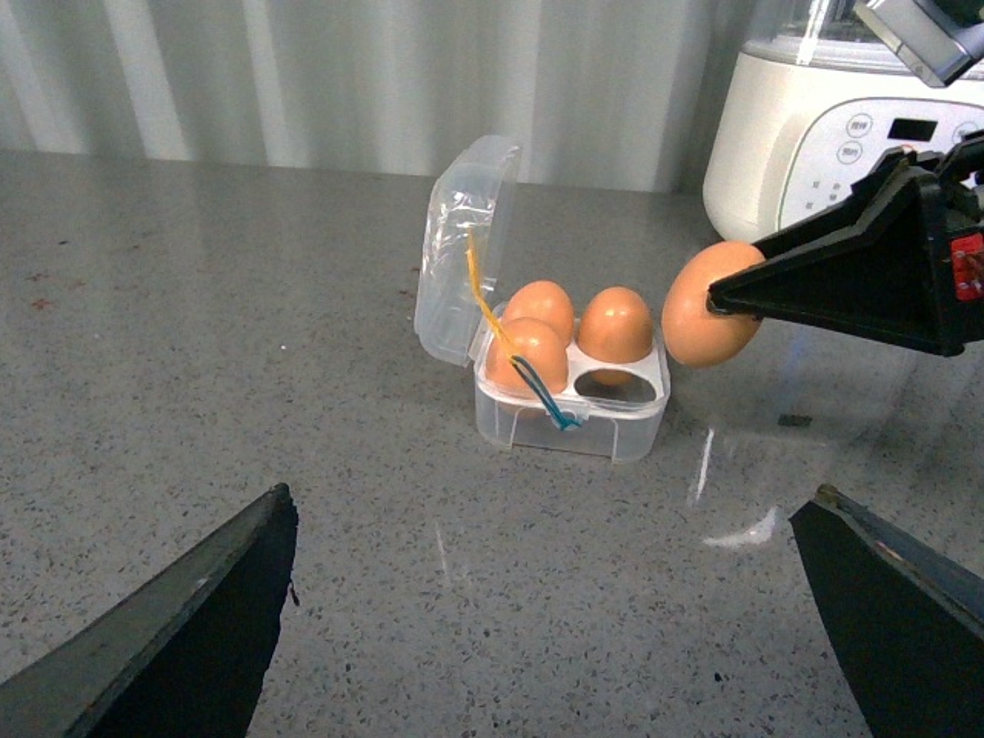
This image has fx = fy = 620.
> What's the sideways direction that gets the gripper in line with the box @ (554,429)? Format: JSON
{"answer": "right"}
> In this photo, which way must the egg @ (711,303) travel vertically to reach the box @ (554,429): up or down? Format: JSON
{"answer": "down"}
> The box @ (554,429) is the destination. Which way should the egg @ (711,303) be pushed: left or right? Format: JSON
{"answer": "left"}
> Will the fingertips go beyond the box @ (554,429) if the gripper is pushed forward 8 centimetres? Format: JSON
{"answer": false}
